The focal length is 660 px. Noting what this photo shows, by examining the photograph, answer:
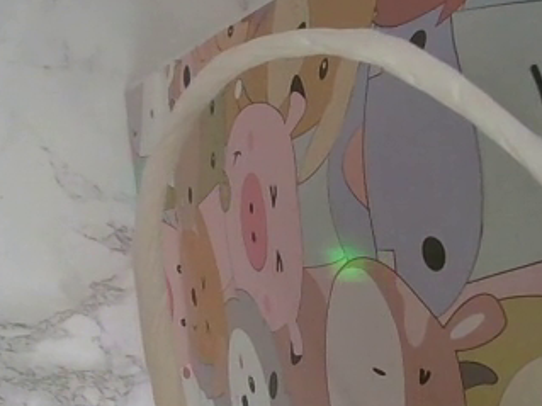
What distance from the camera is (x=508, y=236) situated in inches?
4.28

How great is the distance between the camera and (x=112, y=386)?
0.32 metres

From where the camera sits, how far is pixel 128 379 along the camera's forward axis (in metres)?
0.33

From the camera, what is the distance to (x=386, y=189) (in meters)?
0.13

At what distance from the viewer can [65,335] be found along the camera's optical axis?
12.32 inches

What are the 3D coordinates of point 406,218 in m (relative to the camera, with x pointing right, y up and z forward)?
(0.026, -0.003, 0.130)

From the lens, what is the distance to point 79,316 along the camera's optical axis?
1.036 ft

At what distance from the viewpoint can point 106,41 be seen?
322 millimetres

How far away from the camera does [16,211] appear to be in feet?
0.99

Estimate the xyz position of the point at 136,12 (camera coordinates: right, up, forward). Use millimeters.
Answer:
(-67, 93, 329)

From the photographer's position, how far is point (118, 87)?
0.33 metres

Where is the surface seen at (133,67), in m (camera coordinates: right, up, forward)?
(-0.068, 0.067, 0.329)
